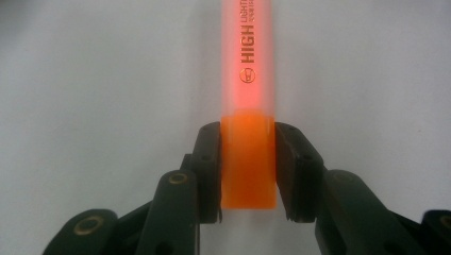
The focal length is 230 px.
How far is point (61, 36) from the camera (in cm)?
13.8
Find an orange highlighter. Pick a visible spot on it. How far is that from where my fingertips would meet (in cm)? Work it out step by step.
Where the fingertips would meet: at (246, 140), depth: about 11.2 cm
Orange highlighter: at (248, 170), depth: about 8.0 cm
Ahead = object depth - fingertip depth = 8.0 - 11.2 = -3.2 cm
Right of the fingertips: about -0.3 cm
Down from the fingertips: about 0.8 cm
Total distance = sqrt(ahead^2 + right^2 + down^2) = sqrt((-3.2)^2 + (-0.3)^2 + 0.8^2) = 3.3 cm
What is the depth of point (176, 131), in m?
0.127
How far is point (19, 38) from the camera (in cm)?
13.7
